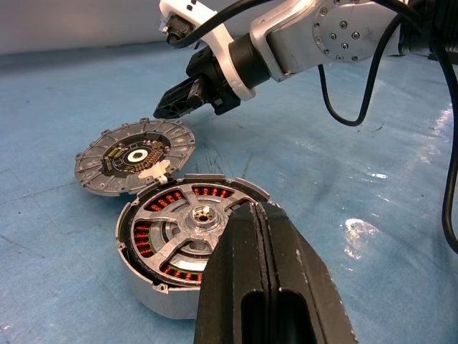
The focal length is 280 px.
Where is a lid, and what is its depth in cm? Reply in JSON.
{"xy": [134, 155], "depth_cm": 21.5}
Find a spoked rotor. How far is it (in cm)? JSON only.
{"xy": [204, 213], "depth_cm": 16.3}
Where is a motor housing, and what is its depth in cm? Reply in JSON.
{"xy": [152, 292], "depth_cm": 13.3}
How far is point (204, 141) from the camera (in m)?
0.296
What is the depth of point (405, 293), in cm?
17.5
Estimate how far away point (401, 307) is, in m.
0.167
